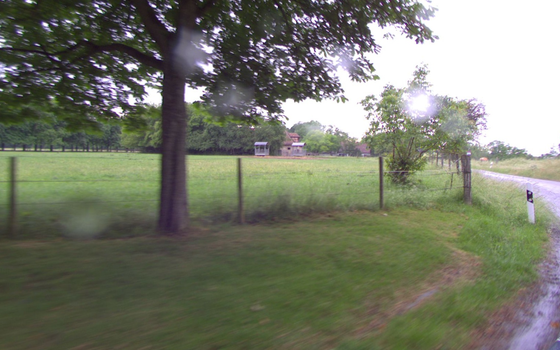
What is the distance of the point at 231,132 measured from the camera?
77335mm

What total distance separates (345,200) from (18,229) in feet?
22.4

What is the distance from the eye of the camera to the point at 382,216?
8067 mm

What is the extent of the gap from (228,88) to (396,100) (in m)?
6.57

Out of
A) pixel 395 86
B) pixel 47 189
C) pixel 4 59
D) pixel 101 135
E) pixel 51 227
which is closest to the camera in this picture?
pixel 51 227

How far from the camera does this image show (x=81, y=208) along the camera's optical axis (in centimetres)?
812

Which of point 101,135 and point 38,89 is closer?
point 38,89

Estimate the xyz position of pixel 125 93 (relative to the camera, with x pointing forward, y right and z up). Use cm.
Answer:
(884, -379, 194)

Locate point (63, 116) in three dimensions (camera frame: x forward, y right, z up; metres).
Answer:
(9.32, -5.60, 1.46)

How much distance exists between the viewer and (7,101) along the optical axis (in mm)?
8429

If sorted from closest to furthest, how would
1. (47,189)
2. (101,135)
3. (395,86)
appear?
(101,135), (47,189), (395,86)

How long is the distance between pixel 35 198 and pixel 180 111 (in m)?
5.85

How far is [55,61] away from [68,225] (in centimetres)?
390

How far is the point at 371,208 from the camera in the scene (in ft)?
28.5

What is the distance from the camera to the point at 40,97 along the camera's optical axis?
8.82m

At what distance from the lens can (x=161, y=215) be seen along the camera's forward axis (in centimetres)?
657

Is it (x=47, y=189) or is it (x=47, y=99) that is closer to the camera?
(x=47, y=99)

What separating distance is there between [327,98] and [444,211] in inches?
153

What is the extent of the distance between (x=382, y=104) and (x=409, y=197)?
441 cm

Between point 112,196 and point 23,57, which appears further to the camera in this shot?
point 112,196

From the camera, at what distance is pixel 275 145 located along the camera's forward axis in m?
79.3

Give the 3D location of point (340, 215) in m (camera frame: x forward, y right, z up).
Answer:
(8.11, 1.35, -0.86)

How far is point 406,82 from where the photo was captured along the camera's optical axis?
12277 mm
